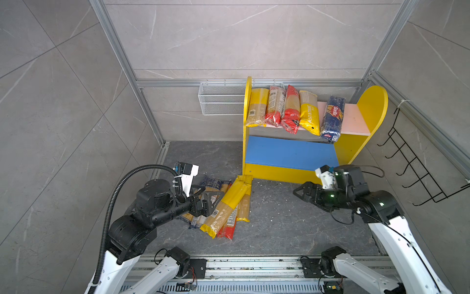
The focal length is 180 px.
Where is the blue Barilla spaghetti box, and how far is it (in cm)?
(332, 128), 65.4 cm
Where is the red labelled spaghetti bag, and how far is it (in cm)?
(275, 120), 68.6 cm
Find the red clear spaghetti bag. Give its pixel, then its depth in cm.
(227, 231), 80.8 cm
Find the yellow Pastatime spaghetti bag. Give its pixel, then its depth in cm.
(311, 122), 68.1 cm
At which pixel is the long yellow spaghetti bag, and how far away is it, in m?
(212, 225), 0.805 m
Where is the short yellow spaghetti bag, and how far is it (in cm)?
(243, 208), 89.3 cm
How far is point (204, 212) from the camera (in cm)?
49.4
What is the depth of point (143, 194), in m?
0.38
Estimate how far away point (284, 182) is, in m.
1.02
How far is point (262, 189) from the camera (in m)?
0.99
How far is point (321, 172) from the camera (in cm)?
63.1
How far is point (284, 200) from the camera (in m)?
0.96
